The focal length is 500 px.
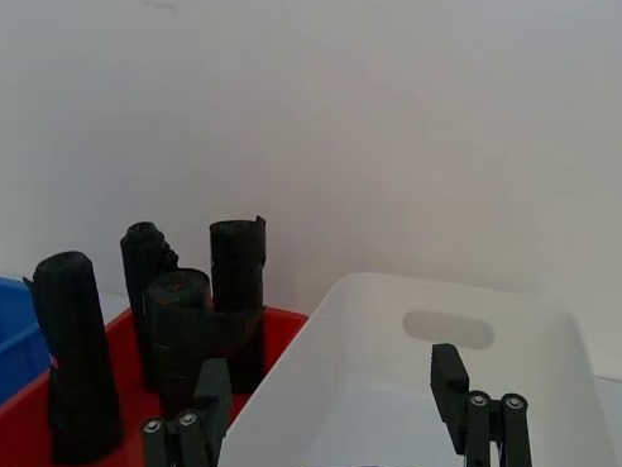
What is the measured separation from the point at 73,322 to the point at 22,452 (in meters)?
0.103

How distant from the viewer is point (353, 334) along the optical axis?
0.467 m

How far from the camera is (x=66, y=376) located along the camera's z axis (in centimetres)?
37.2

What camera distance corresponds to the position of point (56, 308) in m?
0.351

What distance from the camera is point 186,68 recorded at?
522 mm

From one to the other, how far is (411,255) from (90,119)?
40.1 centimetres

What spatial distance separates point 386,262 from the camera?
0.532 meters

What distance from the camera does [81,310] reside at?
1.184 feet

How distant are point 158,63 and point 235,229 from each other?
0.229 m

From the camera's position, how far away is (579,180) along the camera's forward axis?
0.441 meters

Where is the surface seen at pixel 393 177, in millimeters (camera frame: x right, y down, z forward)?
(83, -56, 495)

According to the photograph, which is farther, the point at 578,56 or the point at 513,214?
the point at 513,214

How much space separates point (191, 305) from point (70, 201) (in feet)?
1.287

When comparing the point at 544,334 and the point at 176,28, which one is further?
the point at 176,28

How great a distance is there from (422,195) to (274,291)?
0.209 meters

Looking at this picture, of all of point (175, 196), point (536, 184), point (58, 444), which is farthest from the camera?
point (175, 196)

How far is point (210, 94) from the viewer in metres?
0.523

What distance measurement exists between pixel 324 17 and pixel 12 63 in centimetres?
39.1

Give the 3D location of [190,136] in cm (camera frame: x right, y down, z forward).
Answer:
(-13.3, -10.8, 54.9)

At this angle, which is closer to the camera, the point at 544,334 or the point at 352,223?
the point at 544,334

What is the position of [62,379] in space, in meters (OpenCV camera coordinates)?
(-0.183, 0.107, 0.373)

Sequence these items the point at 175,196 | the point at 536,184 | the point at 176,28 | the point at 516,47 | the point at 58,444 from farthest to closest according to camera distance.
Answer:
the point at 175,196, the point at 176,28, the point at 536,184, the point at 516,47, the point at 58,444

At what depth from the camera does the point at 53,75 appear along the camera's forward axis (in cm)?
57.4
